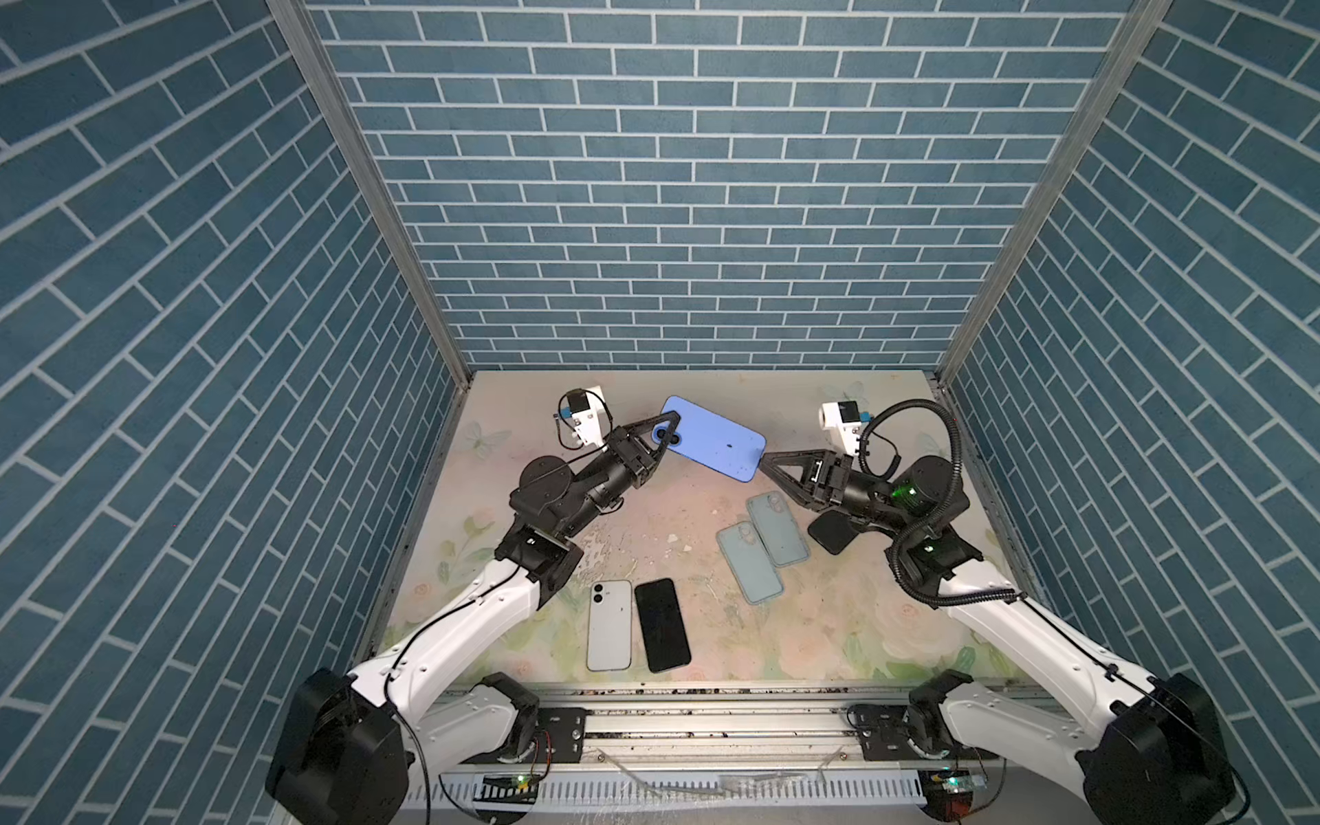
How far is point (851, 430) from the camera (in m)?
0.671
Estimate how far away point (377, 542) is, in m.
0.939
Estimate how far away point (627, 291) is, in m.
1.091
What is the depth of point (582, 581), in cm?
90.9
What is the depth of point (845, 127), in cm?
83.9
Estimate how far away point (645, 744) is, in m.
0.746
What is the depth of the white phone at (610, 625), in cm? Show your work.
Edges: (610, 577), (610, 673)
Physical span ≈ 15.3 cm
Apparent span = 673 - 577 = 96 px
Focal length ≈ 510 px
Distance from the camera = focal length * physical span / apparent span = 510 * 15.3 / 96 = 81.3 cm
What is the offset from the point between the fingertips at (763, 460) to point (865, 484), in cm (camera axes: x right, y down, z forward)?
12.0, 2.7, -3.4
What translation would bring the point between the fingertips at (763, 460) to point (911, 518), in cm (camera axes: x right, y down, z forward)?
15.6, 6.0, -8.2
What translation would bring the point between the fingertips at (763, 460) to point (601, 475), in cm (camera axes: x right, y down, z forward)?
-20.4, 1.5, -4.0
